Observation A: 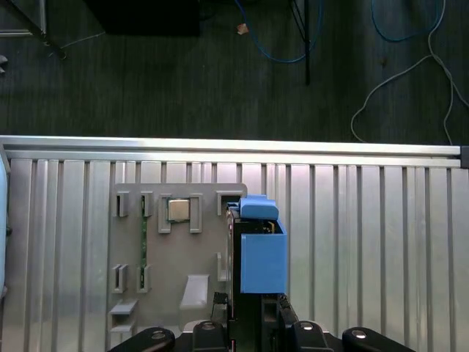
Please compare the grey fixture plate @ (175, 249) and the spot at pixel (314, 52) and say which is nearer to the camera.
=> grey fixture plate @ (175, 249)
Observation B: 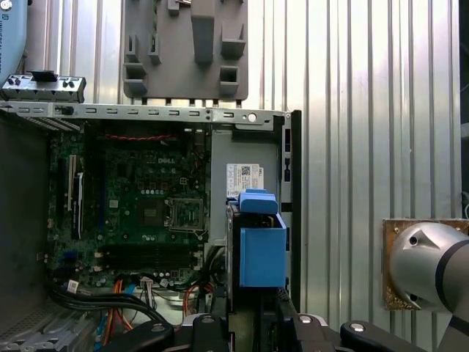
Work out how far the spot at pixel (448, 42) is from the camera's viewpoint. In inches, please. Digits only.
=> 21.1
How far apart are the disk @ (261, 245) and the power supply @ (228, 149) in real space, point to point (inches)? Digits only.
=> 8.6
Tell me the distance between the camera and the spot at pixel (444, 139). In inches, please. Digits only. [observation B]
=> 20.7
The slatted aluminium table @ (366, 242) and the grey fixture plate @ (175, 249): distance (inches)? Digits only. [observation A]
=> 12.1
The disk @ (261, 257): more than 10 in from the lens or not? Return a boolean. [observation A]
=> false
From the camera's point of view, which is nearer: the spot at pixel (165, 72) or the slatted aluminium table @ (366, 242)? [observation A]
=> slatted aluminium table @ (366, 242)
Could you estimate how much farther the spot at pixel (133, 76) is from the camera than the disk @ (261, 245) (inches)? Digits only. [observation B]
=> 13.0
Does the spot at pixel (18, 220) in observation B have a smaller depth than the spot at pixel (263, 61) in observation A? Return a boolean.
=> true
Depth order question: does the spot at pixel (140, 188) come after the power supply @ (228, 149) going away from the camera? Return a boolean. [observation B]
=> true
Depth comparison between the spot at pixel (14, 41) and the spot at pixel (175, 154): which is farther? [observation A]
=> spot at pixel (14, 41)
